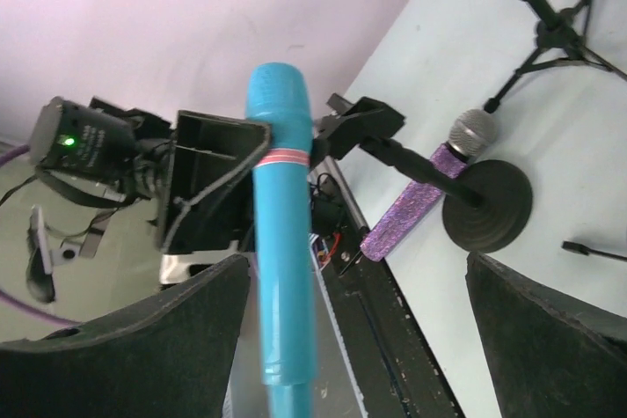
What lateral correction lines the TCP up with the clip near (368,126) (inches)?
Right: 0.3 in.
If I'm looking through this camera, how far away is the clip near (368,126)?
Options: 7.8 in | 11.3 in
11.3 in
